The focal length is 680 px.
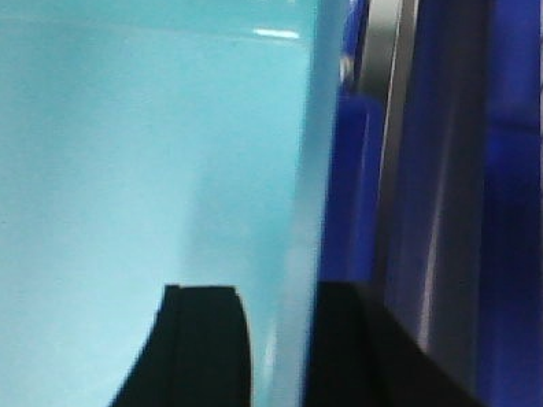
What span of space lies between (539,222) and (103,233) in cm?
24.5

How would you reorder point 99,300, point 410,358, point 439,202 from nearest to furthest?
1. point 410,358
2. point 99,300
3. point 439,202

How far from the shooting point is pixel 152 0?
23.0 centimetres

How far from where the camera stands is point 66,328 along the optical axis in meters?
0.198

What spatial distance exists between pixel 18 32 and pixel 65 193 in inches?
2.43

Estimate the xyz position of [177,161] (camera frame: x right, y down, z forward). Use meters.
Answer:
(-0.029, -0.013, 0.210)

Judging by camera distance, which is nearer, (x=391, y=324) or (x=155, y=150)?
(x=391, y=324)

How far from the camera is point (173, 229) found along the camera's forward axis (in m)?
0.208

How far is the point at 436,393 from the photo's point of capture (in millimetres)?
84

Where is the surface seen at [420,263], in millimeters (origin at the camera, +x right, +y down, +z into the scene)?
(66, 27, 306)

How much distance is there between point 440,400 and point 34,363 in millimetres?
145

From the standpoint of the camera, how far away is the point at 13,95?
0.695 feet

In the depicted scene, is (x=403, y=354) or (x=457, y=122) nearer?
(x=403, y=354)

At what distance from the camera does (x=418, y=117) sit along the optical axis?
33.1cm

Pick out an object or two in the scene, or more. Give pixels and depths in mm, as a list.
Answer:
- steel rail [433,184]: 320 mm

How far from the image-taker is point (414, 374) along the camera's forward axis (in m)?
0.088

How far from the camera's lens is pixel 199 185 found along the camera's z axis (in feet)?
0.695
